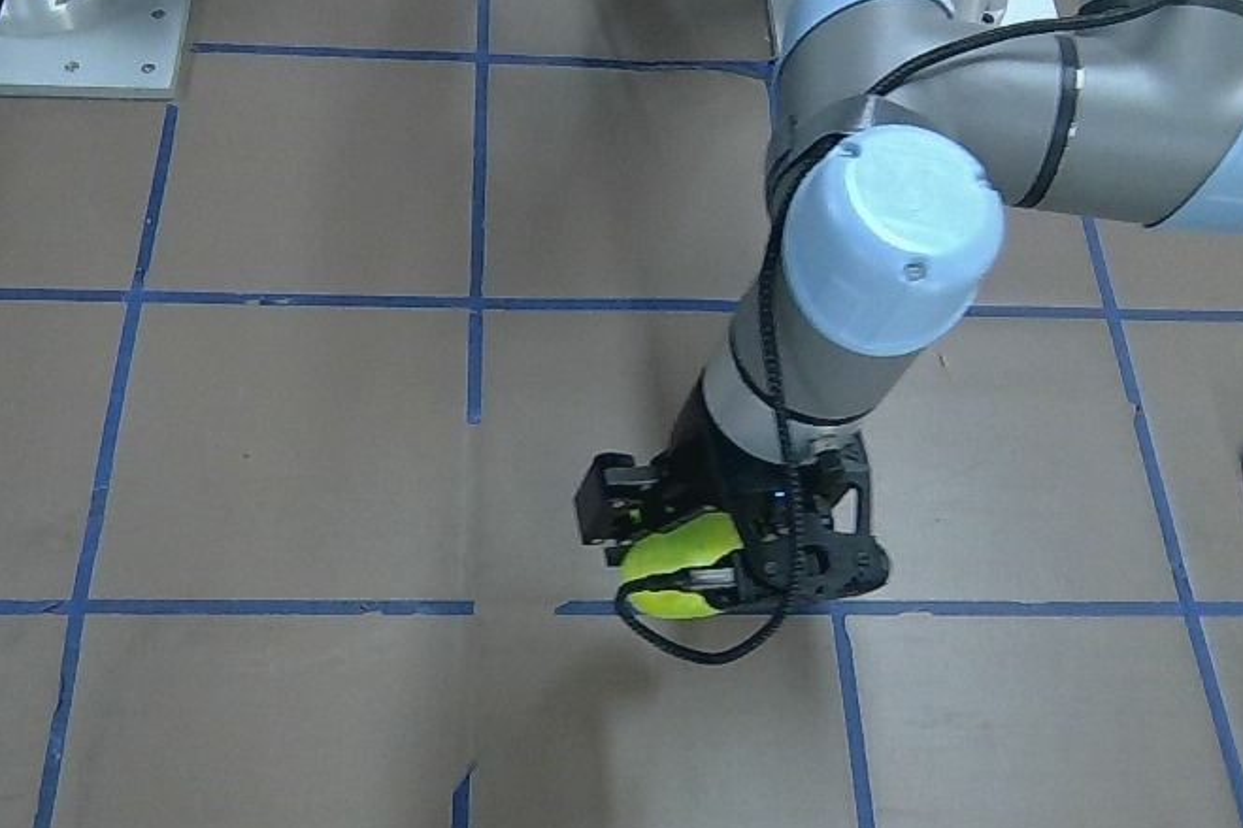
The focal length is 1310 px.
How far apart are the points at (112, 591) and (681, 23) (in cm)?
64.7
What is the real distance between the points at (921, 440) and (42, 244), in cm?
66.3
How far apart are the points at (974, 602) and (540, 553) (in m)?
0.289
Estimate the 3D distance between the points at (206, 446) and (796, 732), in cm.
43.8
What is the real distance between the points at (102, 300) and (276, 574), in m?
0.256
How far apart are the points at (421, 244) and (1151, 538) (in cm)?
56.2
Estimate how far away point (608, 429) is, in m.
0.925
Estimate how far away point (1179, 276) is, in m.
1.014
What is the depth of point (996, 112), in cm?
54.5
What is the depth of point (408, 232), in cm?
99.7
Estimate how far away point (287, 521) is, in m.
0.876
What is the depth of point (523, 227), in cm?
100.3
